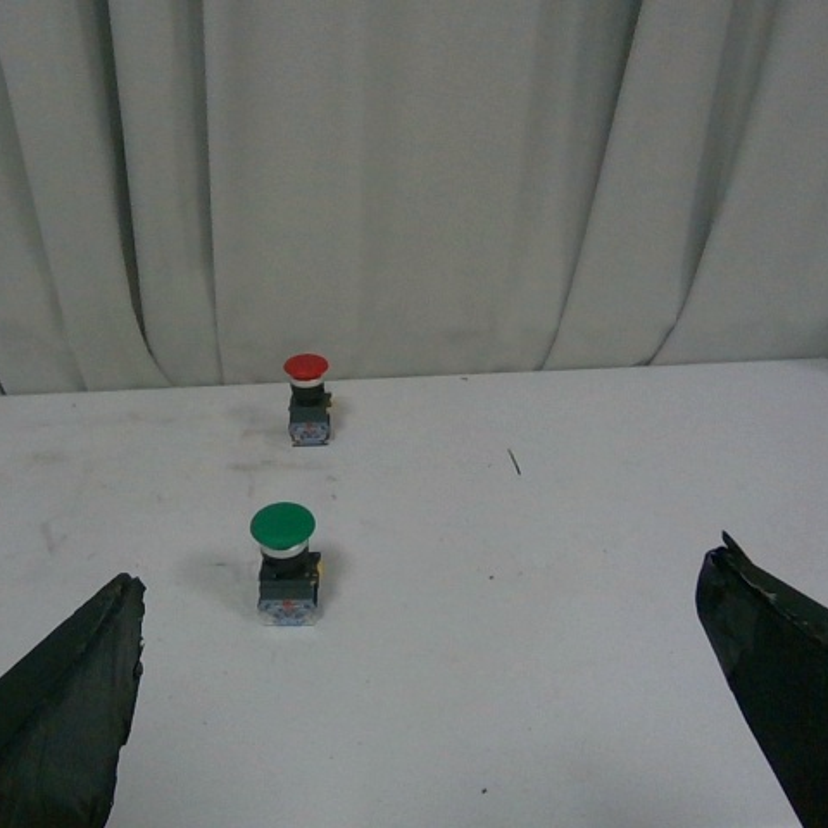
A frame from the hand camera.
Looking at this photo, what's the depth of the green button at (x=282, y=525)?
16 inches.
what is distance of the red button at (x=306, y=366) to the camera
23 inches.
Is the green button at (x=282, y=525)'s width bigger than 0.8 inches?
Yep.
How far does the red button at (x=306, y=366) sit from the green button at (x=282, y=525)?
8 inches.
